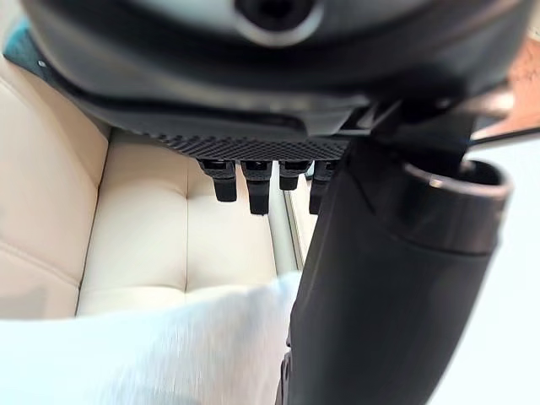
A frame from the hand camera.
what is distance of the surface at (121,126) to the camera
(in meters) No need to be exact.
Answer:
0.06 meters
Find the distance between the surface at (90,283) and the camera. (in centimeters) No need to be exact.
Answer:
46 centimeters
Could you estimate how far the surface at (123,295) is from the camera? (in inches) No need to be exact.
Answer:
18 inches
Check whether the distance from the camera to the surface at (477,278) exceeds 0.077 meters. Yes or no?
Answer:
No
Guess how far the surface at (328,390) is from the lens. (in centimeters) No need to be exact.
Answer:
7 centimeters
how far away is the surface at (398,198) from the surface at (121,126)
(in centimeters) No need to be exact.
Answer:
7 centimeters
